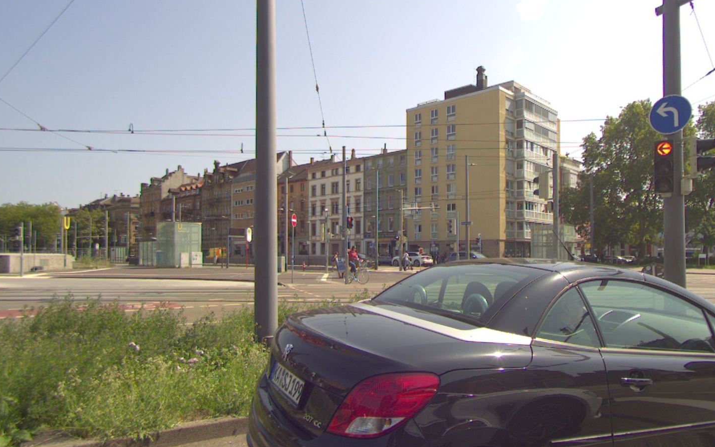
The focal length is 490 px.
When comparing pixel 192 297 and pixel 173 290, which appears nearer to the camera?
pixel 192 297

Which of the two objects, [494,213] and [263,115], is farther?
[494,213]

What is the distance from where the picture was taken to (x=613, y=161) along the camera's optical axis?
61.9 metres

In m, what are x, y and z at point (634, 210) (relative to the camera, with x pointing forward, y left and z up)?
(59.61, -33.95, 1.55)

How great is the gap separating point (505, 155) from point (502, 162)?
5.06 feet

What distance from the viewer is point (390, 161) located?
257ft

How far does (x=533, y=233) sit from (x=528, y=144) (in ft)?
80.4

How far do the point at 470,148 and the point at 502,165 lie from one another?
191 inches

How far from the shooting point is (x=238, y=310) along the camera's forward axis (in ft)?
25.4

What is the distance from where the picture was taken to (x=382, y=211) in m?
78.7

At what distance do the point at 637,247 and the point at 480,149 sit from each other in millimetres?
23625

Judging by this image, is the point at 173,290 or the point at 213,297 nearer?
the point at 213,297

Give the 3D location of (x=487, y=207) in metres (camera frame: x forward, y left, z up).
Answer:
(65.54, -17.49, 2.06)

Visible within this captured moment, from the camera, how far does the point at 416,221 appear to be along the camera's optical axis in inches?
2916

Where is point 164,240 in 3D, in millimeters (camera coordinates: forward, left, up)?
(46987, 18321, -1569)

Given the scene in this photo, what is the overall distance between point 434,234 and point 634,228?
86.0ft

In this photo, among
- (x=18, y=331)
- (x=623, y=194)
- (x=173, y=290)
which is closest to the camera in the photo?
(x=18, y=331)

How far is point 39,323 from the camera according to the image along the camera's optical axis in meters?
6.01

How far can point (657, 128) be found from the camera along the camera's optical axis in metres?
7.92

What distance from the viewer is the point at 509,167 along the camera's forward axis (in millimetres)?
67890

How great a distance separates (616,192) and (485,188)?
16672 millimetres

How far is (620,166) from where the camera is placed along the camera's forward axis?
199 ft

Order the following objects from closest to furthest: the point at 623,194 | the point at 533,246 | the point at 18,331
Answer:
the point at 18,331 → the point at 533,246 → the point at 623,194
